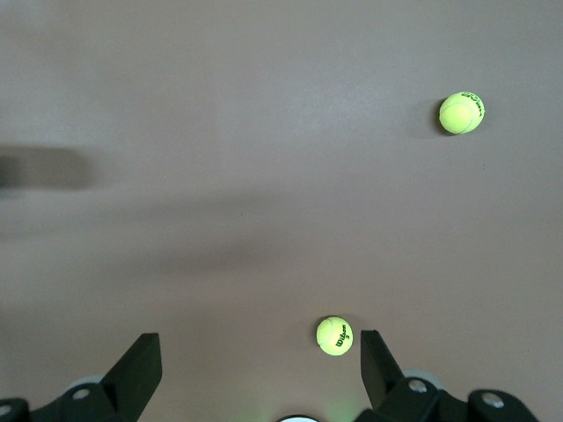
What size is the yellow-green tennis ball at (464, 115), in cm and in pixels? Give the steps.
Physical size ≈ 6.6 cm
Endpoints: (447, 98), (476, 127)
Size in pixels = sqrt((476 - 447)^2 + (127 - 98)^2) = 41 px
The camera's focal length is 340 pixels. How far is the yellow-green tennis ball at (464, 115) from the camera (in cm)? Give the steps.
Distance from the camera = focal length * physical size / size in pixels = 340 * 6.6 / 41 = 54.7 cm
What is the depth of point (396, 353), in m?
0.693
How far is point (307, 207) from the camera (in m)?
0.632
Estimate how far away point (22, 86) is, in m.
0.585
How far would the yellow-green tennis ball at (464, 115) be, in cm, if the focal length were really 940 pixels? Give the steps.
Distance from the camera = focal length * physical size / size in pixels = 940 * 6.6 / 41 = 151.3 cm
